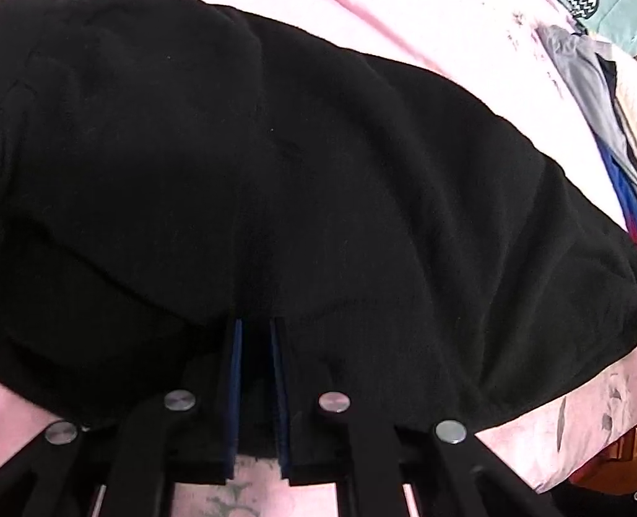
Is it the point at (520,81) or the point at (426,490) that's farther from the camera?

point at (520,81)

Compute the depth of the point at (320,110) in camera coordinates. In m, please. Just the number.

0.174

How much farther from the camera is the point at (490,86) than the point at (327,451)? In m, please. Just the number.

0.245

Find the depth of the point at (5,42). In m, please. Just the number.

0.087

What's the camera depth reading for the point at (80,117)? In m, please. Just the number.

0.099

